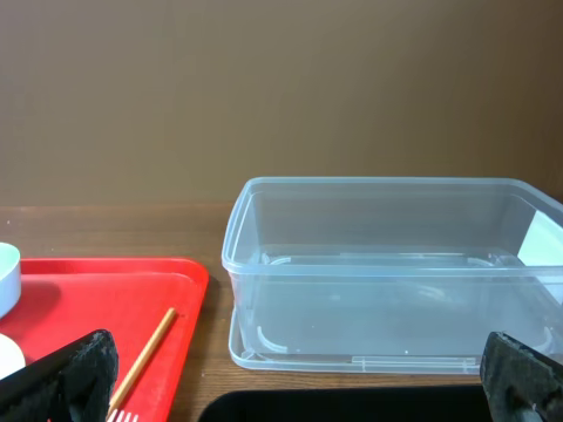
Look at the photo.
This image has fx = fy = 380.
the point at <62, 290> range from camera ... 42.7 centimeters
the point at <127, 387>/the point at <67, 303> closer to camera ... the point at <127, 387>
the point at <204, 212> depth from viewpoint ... 59.5 centimeters
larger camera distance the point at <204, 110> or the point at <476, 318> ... the point at <204, 110>
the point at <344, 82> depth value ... 54.9 centimeters
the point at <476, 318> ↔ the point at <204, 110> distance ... 44.9 centimeters
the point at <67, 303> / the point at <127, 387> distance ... 15.1 centimeters
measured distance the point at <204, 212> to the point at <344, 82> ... 28.6 centimeters
